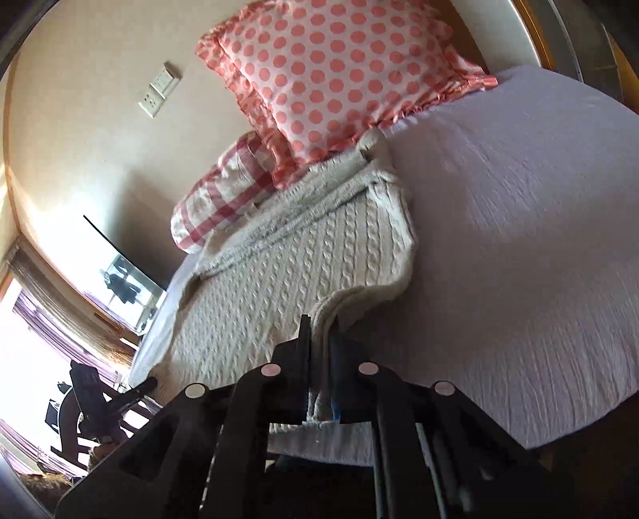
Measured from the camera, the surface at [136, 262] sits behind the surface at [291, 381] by 89 centimeters.
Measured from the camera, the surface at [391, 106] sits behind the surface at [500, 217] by 25 centimeters.
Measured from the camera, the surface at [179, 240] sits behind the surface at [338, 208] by 35 centimeters.
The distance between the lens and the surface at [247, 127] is 58 centimeters.
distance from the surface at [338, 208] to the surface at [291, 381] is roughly 24 centimeters
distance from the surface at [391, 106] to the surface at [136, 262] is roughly 123 centimeters
